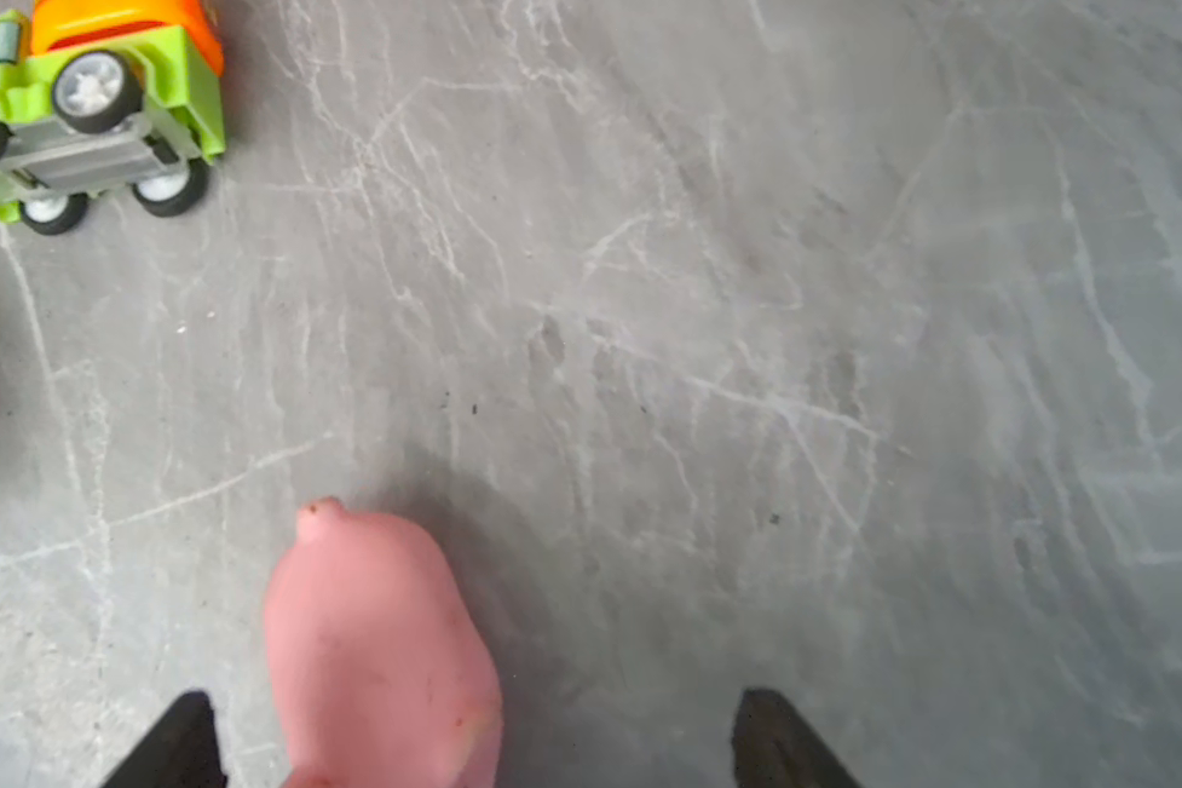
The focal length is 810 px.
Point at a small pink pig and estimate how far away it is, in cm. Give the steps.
Location: (387, 691)
Edge pixels: (273, 683), (499, 682)
Span in pixels = √((499 − 273)² + (683 − 682)²) = 226 px
Actual span ≈ 3.2 cm
Distance from the camera = focal length × actual span ÷ span in pixels = 810 × 3.2 ÷ 226 = 11.5 cm
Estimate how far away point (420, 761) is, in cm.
11.0
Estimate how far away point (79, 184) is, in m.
0.144
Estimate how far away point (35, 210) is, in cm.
15.0
